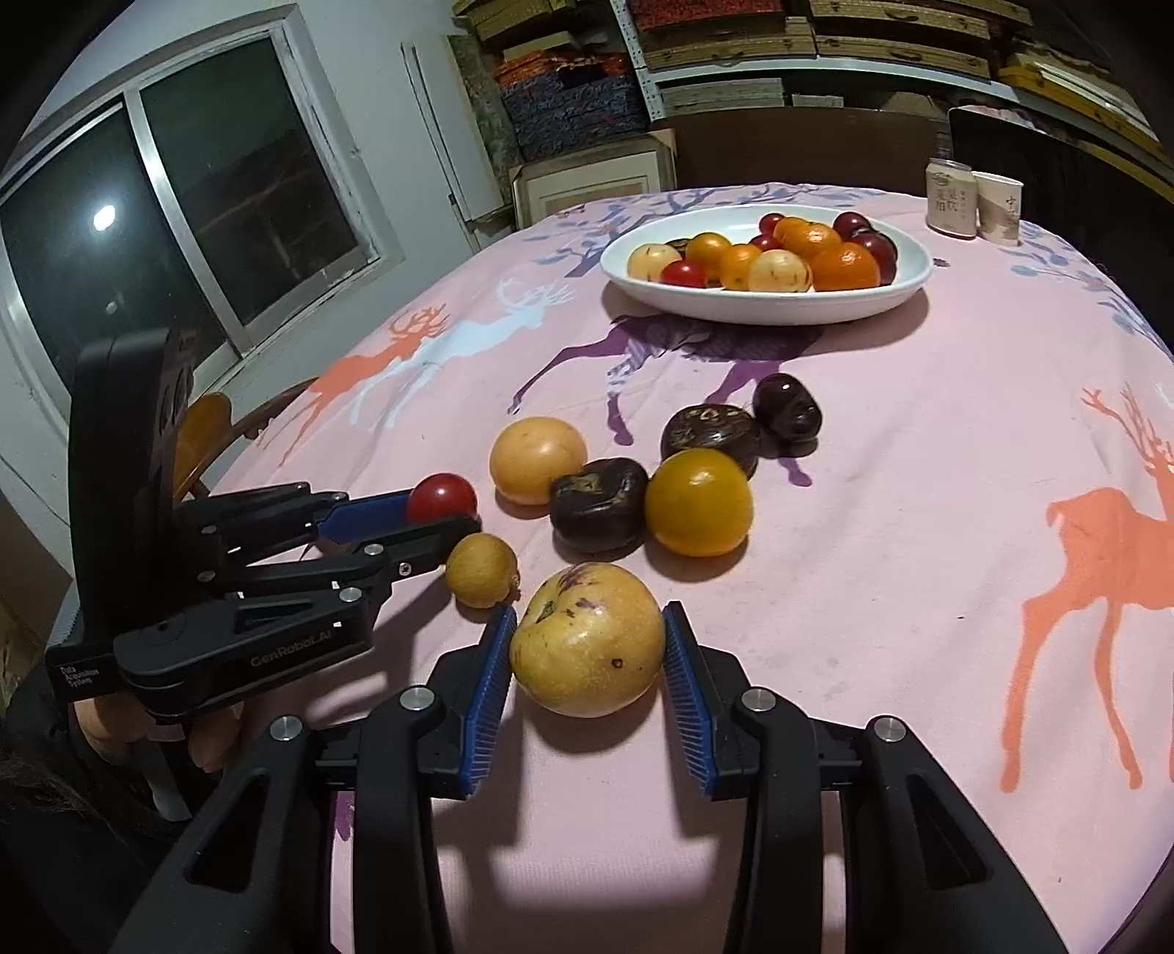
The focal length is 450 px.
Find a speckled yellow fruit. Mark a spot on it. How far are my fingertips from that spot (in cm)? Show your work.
Where the fingertips would meet: at (594, 624), depth ~ 12.9 cm
Speckled yellow fruit: at (588, 650), depth ~ 9.7 cm
Ahead = object depth - fingertip depth = 9.7 - 12.9 = -3.2 cm
Right of the fingertips ~ -0.2 cm
Down from the fingertips ~ -0.3 cm
Distance = sqrt(ahead**2 + right**2 + down**2) = sqrt((-3.2)**2 + (-0.2)**2 + (-0.3)**2) = 3.2 cm
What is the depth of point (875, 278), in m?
0.20
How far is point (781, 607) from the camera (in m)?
0.14
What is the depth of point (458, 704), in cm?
7.7
